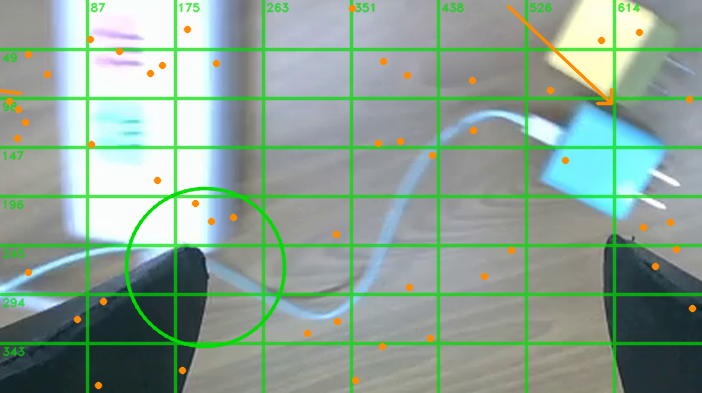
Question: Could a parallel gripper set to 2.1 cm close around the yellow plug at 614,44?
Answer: no

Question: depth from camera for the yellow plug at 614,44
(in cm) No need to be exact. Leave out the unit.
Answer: 31

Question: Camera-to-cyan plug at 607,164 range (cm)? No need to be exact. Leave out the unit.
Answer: 32

